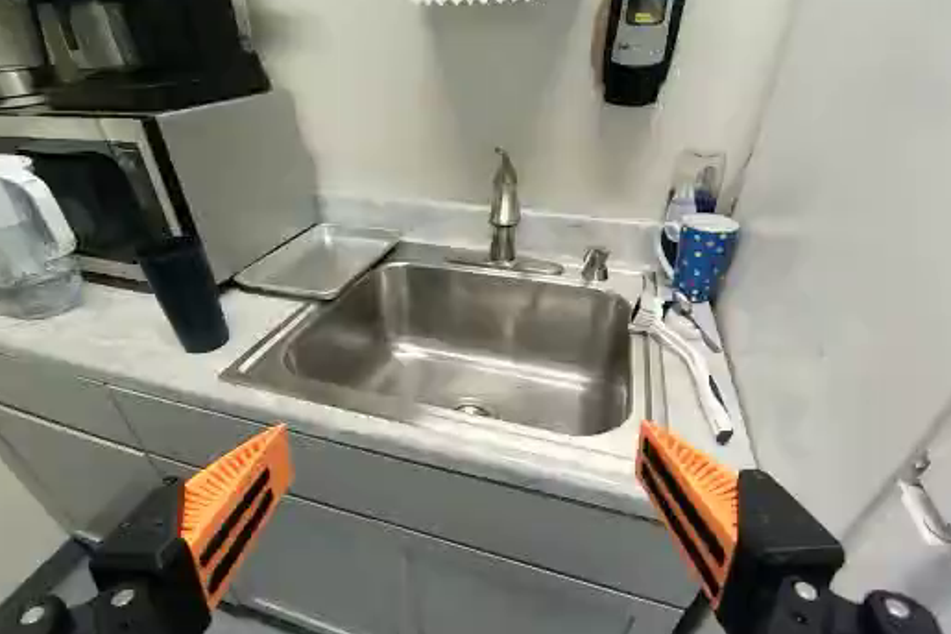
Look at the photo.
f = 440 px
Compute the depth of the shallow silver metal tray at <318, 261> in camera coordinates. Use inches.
Approx. 38.7 inches
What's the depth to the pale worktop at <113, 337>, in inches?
Approx. 30.1 inches
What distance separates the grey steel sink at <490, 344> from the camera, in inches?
Approx. 39.6 inches
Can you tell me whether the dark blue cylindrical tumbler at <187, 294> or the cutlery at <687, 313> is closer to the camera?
The dark blue cylindrical tumbler
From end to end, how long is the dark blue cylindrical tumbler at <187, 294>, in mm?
Approx. 179 millimeters
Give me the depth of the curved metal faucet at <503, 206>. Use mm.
Approx. 881 millimeters
